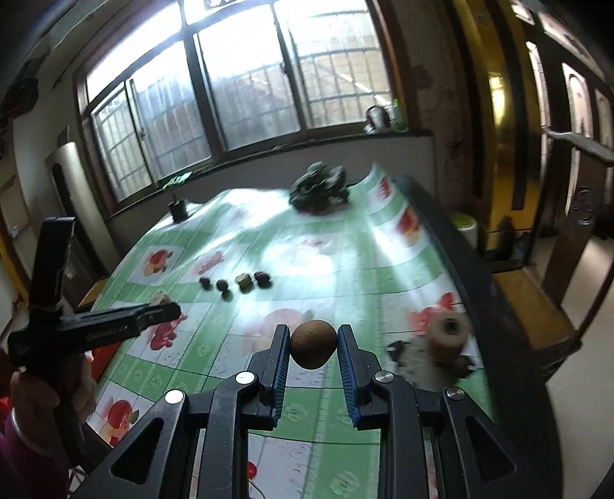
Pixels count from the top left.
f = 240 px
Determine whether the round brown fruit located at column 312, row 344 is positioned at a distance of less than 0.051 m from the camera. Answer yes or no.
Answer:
no
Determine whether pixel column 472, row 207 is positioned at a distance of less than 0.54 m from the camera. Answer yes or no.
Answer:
no
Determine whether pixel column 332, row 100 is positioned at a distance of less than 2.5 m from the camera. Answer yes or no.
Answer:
yes
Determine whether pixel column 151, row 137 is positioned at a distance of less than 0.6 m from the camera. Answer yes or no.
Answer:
no
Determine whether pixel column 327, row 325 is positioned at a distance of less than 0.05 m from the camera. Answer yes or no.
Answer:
no
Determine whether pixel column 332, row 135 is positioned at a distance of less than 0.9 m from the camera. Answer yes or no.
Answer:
no
